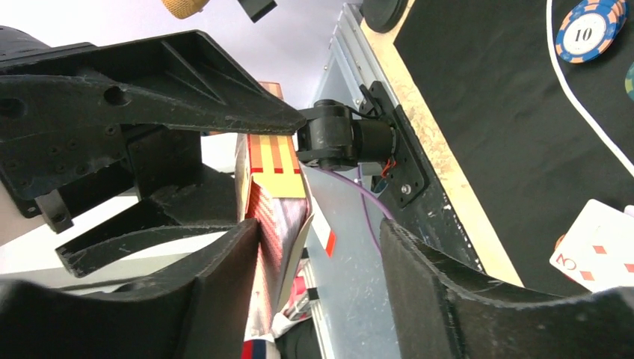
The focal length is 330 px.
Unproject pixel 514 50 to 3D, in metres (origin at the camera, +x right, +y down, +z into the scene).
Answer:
(0.182, -0.127, 0.305)

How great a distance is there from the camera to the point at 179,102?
139 millimetres

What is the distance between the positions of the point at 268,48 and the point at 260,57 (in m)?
0.026

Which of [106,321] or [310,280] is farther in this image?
[310,280]

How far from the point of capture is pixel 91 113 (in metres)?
0.129

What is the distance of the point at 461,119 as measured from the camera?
36.9 cm

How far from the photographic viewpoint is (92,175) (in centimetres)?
18.1

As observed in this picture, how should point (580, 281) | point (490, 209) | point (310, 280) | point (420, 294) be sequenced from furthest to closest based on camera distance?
point (310, 280) → point (490, 209) → point (580, 281) → point (420, 294)

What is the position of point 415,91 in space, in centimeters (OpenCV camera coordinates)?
(12.6, -12.6, 44.2)

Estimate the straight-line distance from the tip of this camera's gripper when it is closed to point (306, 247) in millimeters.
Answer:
728

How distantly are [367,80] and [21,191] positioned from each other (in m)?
0.492

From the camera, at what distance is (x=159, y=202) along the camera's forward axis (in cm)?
19.7

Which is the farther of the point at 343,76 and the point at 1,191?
the point at 343,76

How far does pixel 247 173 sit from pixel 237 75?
59 mm

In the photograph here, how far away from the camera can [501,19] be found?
31.6cm

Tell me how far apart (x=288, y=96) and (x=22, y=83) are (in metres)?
0.673

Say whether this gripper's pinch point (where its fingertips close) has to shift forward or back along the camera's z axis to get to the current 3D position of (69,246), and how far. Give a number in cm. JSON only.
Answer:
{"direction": "forward", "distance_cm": 1.9}

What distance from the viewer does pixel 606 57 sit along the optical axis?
0.238 metres

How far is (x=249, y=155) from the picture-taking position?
0.141 metres

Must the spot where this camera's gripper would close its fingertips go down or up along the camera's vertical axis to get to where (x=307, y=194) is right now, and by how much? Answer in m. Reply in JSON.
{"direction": "up", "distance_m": 0.022}

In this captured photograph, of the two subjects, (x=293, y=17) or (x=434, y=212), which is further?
(x=293, y=17)

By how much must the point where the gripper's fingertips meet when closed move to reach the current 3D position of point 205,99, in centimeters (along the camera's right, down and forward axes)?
(-5.3, -6.6, 0.4)

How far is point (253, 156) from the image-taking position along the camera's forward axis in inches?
5.47

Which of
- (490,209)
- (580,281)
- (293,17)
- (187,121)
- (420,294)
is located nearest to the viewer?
(420,294)

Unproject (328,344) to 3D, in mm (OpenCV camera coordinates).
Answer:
(13, 369, 744)

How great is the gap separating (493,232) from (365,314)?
0.327 metres

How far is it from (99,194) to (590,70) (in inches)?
13.96
